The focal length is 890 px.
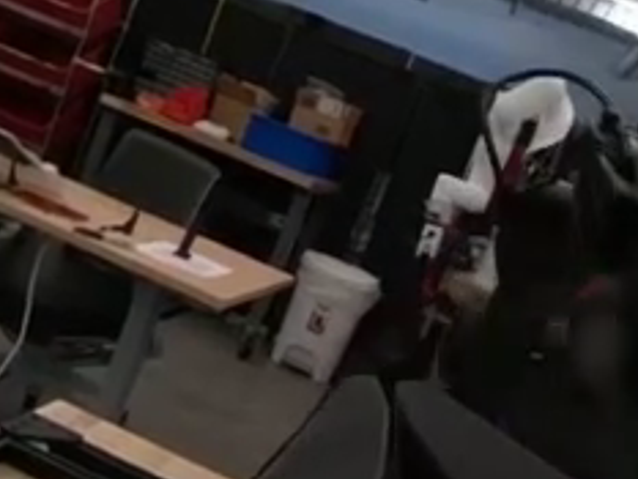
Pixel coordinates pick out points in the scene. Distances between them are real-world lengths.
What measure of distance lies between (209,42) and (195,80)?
12.58 inches

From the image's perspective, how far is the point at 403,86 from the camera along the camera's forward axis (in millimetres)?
4932

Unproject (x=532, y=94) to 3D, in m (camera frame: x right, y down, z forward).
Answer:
(0.601, -0.407, 2.520)

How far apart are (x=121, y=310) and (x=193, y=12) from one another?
9.180ft

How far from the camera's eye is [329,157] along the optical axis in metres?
4.694

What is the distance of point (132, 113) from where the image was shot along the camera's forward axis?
189.62 inches

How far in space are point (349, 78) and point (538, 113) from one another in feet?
8.414

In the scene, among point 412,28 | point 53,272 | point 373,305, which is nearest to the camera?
point 53,272

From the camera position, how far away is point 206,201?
295.5 cm

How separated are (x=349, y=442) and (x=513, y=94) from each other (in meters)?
2.564

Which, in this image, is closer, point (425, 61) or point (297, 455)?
point (297, 455)

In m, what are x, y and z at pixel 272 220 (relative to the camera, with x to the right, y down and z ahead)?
(-0.251, -0.099, 4.772)

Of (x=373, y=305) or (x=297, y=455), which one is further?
(x=373, y=305)

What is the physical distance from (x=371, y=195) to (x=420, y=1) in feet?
3.930

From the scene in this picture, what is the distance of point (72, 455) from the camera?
0.841 m

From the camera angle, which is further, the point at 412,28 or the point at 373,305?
the point at 412,28

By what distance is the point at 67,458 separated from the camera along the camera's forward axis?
83.0 centimetres

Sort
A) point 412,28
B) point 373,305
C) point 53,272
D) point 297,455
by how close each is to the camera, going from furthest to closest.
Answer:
point 412,28
point 373,305
point 53,272
point 297,455

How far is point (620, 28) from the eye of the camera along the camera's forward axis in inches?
190.39

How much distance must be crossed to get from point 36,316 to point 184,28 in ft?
9.070

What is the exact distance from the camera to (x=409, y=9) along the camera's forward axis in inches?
202.85

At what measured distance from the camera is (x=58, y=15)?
4945 millimetres

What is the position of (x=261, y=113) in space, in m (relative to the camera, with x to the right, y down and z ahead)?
(-0.313, -0.679, 4.849)
